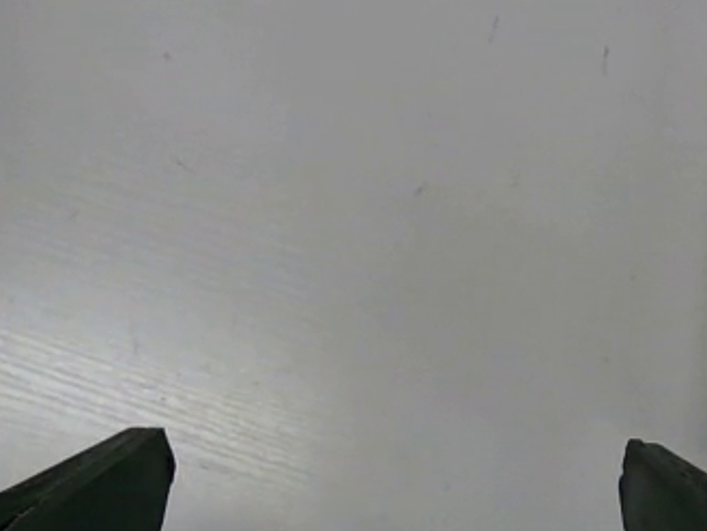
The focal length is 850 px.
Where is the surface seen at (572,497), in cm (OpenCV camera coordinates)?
(10.8, 11.5, 40.1)

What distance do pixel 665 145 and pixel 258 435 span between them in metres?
0.27

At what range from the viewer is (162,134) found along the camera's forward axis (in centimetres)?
42.6

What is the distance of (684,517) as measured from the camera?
0.11 meters

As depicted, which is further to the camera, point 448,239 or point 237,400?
point 448,239

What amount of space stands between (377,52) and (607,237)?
154mm

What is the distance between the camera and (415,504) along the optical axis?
392 mm

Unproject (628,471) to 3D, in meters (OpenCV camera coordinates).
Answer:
(0.048, 0.036, 0.140)

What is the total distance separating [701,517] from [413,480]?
304 millimetres

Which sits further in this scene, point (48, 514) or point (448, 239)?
point (448, 239)

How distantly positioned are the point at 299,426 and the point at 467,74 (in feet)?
0.67

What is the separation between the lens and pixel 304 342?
1.334ft

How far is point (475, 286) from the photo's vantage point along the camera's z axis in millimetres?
424

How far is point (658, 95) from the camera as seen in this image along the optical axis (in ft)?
1.53

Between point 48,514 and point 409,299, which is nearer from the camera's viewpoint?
point 48,514

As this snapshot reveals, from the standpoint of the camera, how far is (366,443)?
1.302 feet

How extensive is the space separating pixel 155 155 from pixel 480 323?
17.7 cm

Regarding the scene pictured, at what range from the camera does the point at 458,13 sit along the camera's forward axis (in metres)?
0.46

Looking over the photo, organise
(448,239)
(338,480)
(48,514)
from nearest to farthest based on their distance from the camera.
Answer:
(48,514), (338,480), (448,239)

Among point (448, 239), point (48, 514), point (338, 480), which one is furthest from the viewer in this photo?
point (448, 239)

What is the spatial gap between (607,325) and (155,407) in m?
0.23

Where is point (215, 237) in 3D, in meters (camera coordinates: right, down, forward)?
(-0.065, -0.012, 0.415)

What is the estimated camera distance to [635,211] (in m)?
0.45
